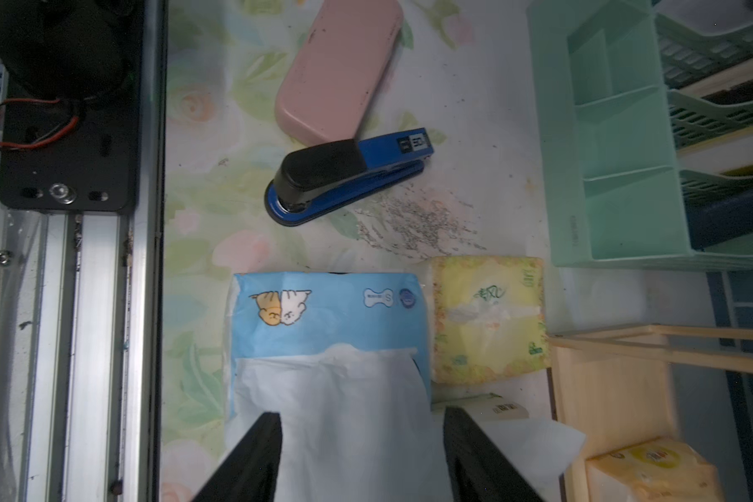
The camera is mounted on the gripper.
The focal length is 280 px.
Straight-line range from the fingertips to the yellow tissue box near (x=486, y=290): 18.8cm.
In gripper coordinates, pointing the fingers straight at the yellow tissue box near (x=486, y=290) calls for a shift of 11.1cm right and 4.3cm down.
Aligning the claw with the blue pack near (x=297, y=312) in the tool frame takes 4.0cm left and 2.4cm down.
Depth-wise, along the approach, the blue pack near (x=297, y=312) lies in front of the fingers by 8.9cm.
